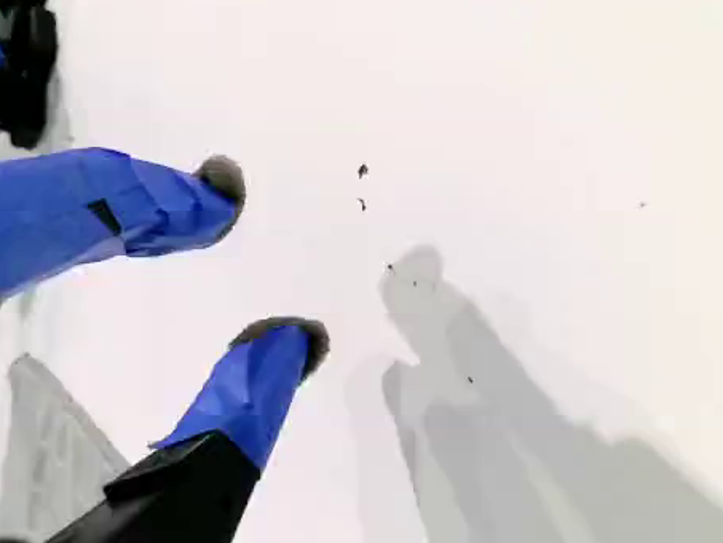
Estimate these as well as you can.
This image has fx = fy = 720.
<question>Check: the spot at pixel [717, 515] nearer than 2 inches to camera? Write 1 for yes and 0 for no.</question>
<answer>0</answer>
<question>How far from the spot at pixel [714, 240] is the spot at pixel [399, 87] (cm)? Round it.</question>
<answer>They're about 9 centimetres apart.</answer>
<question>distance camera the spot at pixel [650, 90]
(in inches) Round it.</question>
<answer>Its depth is about 5 inches.</answer>
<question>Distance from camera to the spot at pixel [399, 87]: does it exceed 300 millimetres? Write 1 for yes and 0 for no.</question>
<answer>0</answer>
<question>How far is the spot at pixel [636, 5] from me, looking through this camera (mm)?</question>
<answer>Its depth is about 130 millimetres.</answer>
